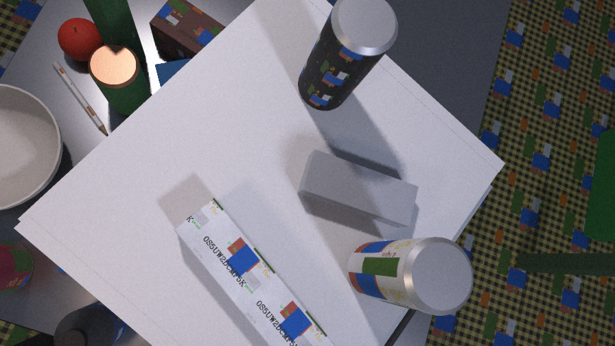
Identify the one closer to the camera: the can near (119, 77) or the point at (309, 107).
point at (309, 107)
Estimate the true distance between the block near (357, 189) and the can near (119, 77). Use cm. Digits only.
37.8
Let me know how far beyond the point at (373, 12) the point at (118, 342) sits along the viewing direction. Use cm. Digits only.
30.7
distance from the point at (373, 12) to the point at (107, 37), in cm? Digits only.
47.0
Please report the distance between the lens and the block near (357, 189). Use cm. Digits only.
40.2
